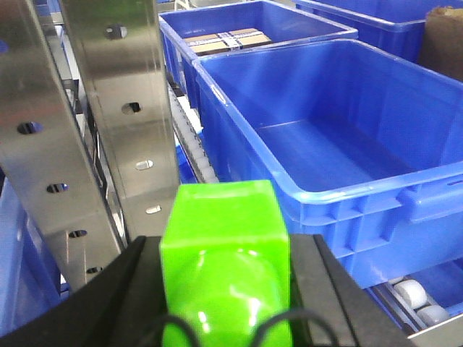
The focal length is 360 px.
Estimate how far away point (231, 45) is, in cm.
97.3
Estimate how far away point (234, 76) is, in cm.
64.9
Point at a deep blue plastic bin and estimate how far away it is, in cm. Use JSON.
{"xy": [30, 274], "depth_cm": 28.9}
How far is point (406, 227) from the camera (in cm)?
34.1
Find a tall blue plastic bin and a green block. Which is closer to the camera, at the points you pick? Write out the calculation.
Tall blue plastic bin: pixel (389, 24), depth ≈ 76.0 cm
Green block: pixel (226, 242), depth ≈ 8.7 cm
Comparison: 8.7 < 76.0
Closer: green block
